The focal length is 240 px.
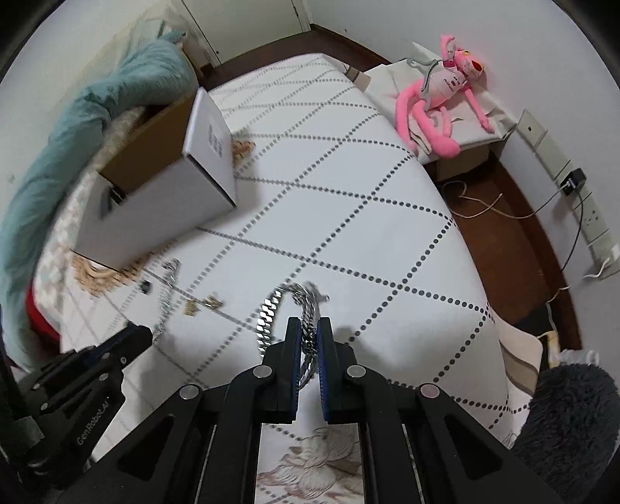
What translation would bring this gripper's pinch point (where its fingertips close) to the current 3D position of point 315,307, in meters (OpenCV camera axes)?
(0.004, -0.008, 0.023)

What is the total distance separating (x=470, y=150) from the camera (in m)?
0.473

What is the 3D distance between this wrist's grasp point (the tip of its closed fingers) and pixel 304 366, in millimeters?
30

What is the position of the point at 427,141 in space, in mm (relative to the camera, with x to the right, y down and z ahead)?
(271, -277, 443)

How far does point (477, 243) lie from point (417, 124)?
359mm

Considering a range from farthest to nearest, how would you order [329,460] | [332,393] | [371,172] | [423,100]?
[423,100] > [371,172] > [329,460] > [332,393]

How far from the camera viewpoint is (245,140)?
22.9 centimetres

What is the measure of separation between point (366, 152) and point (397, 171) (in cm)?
3.2

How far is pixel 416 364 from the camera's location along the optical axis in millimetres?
124

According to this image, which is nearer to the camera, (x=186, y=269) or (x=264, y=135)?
(x=186, y=269)

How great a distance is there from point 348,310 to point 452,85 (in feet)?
2.263

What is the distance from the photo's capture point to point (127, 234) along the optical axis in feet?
0.575

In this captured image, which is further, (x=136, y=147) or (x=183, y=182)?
(x=136, y=147)

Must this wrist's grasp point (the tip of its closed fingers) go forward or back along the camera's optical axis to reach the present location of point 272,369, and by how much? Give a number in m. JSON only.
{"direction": "back", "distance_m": 0.055}

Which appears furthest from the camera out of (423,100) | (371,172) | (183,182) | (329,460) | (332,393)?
(423,100)

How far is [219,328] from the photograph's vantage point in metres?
0.165

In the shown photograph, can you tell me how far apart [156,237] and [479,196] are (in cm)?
79.5

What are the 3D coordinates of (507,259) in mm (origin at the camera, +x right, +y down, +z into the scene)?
(564, -10, 505)

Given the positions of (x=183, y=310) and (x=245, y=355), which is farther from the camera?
(x=183, y=310)

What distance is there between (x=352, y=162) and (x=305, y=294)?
4.46 inches

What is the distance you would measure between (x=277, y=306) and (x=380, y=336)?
0.070m

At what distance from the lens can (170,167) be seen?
0.135 metres

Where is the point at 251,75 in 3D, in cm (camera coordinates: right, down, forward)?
(-9.6, -31.6, 30.0)

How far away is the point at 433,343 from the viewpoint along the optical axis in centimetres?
12.5

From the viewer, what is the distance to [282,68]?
0.927 feet

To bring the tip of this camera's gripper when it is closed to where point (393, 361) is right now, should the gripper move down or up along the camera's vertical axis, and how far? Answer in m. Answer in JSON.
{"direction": "down", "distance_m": 0.022}

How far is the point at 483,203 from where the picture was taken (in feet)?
1.866
